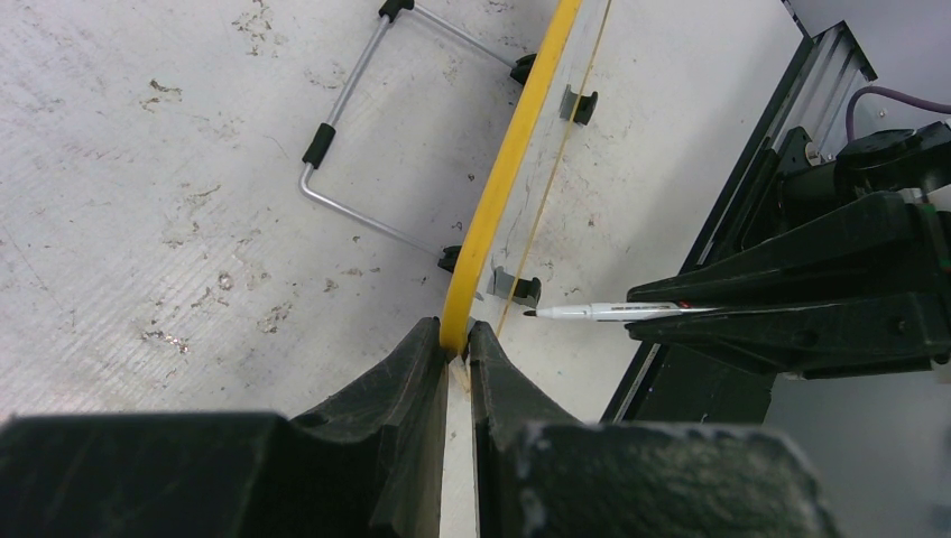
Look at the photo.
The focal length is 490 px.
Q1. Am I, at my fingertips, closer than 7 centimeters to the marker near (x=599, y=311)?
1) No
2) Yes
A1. 1)

